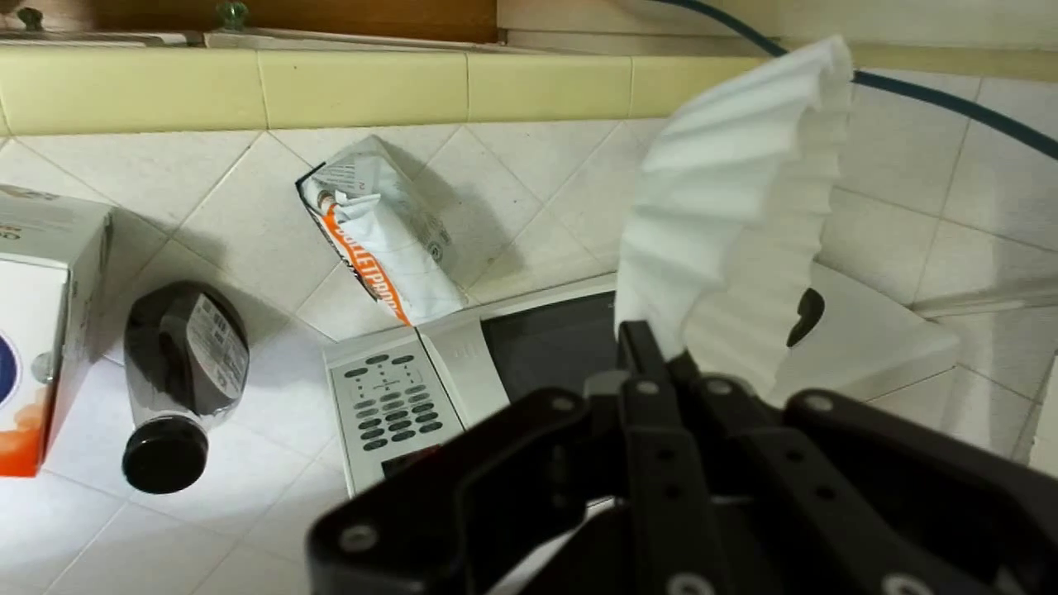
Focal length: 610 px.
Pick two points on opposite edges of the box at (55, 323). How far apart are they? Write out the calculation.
True span ≈ 15.9 cm
Opposite edges: (55, 195), (55, 435)
Span in the image = 435 − 195 = 240 px
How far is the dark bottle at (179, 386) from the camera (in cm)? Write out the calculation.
True span ≈ 7.8 cm
Opposite edges: (127, 386), (245, 387)
Span in the image = √((245 − 127)² + (387 − 386)²) = 118 px
Depth = focal length × true span ÷ span in the image = 610 × 7.8 ÷ 118 = 40.3 cm
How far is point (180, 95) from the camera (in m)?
0.423
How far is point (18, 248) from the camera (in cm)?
32.5
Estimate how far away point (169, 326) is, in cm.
40.4
